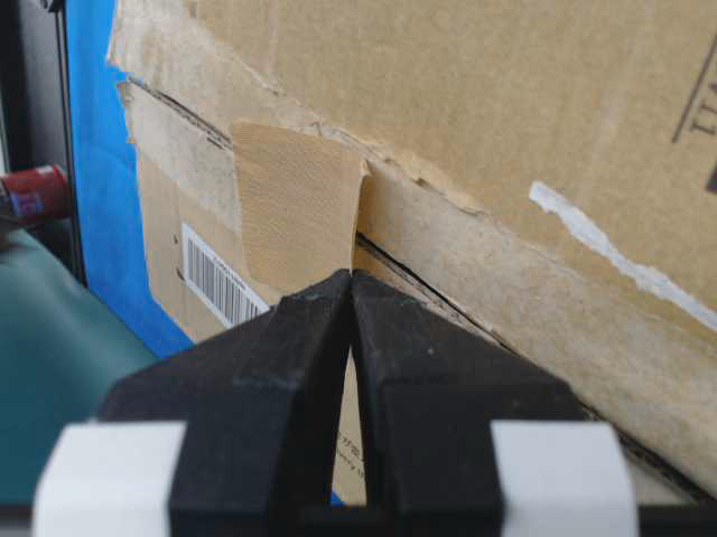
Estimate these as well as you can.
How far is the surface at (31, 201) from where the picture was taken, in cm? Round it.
The surface at (31, 201) sits about 59 cm away.
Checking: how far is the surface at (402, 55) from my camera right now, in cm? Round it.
I'd estimate 15 cm.
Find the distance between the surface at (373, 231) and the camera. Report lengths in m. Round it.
It's roughly 0.17 m from the lens.
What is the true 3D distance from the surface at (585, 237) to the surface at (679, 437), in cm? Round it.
The distance is about 4 cm.
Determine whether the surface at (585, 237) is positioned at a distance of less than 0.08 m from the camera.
no
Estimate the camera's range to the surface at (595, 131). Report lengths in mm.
Around 117 mm.
